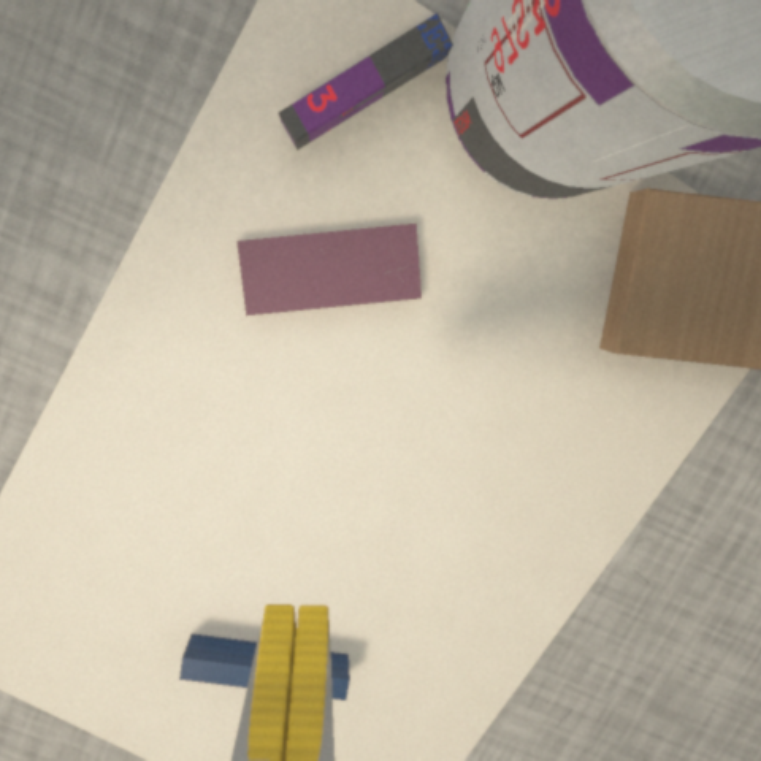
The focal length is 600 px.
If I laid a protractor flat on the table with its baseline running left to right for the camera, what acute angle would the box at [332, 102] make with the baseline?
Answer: 30 deg
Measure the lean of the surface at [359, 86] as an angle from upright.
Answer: 90 deg
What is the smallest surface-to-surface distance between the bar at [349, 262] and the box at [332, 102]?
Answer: 27 millimetres
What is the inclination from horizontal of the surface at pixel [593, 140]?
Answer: 90 deg
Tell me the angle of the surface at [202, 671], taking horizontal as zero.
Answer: 0 deg
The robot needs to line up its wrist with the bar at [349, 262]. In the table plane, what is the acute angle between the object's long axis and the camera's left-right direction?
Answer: 5 deg
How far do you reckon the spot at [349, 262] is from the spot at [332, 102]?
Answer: 50 millimetres
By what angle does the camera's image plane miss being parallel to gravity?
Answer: 78 deg
